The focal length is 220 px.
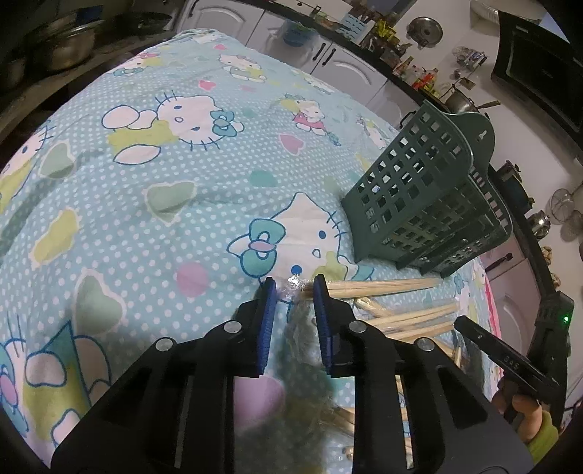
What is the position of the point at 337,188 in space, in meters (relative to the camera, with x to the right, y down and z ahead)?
(0.045, -0.043, 0.213)

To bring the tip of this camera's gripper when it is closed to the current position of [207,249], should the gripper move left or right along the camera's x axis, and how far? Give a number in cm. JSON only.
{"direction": "left", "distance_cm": 4.5}

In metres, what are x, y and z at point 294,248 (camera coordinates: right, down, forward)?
(0.002, 0.011, 0.145)

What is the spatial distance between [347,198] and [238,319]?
154 millimetres

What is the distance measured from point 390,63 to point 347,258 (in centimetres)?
183.4

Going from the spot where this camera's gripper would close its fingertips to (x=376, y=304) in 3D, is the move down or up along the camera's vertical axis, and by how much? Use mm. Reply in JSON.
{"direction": "down", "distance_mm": 19}

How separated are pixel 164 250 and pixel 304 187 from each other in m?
0.123

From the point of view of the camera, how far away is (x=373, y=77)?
1040 millimetres

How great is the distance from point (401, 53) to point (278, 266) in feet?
6.484

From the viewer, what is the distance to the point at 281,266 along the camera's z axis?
0.436ft

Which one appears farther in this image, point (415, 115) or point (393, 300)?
point (393, 300)

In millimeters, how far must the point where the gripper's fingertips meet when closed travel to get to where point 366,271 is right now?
69

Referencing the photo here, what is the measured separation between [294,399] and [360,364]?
0.054 meters

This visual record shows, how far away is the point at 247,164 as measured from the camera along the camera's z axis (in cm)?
16.8

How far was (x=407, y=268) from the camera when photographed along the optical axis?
0.203m

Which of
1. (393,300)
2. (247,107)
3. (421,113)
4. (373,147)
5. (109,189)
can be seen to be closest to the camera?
(109,189)

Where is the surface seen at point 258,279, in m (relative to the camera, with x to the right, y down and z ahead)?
(-0.018, 0.026, 0.121)

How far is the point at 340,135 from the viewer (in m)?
0.295

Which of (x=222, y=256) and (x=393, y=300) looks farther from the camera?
(x=393, y=300)

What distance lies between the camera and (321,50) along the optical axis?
3.040 ft

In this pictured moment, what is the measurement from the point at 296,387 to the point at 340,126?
339mm

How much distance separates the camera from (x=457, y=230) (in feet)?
0.493

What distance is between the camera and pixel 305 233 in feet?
0.516

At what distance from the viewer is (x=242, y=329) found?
7.8 cm

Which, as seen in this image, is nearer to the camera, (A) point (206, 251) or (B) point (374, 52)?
(A) point (206, 251)

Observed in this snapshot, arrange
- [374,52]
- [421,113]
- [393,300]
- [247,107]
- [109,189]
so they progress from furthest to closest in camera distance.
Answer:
[374,52]
[247,107]
[393,300]
[421,113]
[109,189]

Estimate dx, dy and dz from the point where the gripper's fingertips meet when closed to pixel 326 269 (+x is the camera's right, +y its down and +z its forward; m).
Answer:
(0.024, -0.010, 0.018)
